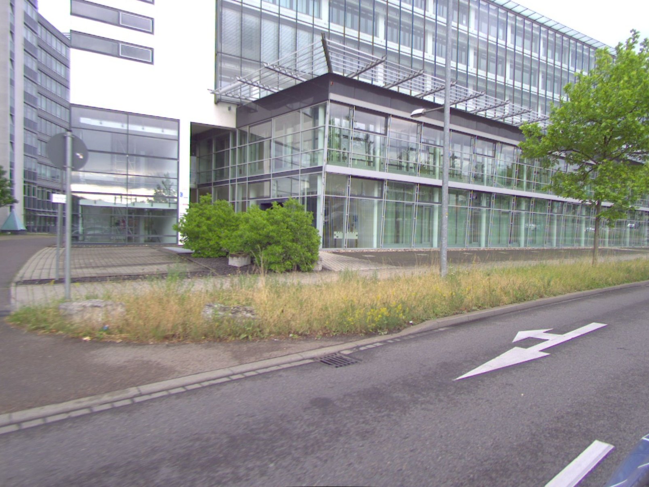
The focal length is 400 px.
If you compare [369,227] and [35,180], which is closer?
[369,227]

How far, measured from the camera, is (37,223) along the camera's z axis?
209 feet

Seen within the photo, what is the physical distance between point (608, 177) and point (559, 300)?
862 cm

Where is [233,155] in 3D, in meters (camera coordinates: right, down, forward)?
(-7.23, -6.76, 32.18)

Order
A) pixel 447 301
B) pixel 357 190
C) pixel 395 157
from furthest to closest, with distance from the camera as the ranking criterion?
1. pixel 357 190
2. pixel 395 157
3. pixel 447 301

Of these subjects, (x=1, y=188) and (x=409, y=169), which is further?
(x=1, y=188)

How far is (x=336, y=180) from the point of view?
947 inches

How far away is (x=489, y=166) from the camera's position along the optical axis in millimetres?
29518

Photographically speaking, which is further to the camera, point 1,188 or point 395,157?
point 1,188

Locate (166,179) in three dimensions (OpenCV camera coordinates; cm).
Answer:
(-1076, -417, 2761)

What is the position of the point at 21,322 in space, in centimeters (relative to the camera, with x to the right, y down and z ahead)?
(-453, 113, 612)

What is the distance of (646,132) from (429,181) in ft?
37.6

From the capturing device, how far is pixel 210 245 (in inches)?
632

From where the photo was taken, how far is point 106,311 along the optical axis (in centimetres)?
596

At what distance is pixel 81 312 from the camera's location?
615 cm

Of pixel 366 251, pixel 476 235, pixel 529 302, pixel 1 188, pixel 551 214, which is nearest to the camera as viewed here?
pixel 529 302

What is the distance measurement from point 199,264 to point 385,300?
8.78 metres

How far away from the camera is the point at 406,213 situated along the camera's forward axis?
1006 inches

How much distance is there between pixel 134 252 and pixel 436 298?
1491 cm

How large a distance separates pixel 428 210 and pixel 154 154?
19992mm

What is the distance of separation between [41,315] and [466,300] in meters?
7.74

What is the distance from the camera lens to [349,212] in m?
21.8

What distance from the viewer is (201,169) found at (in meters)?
31.2
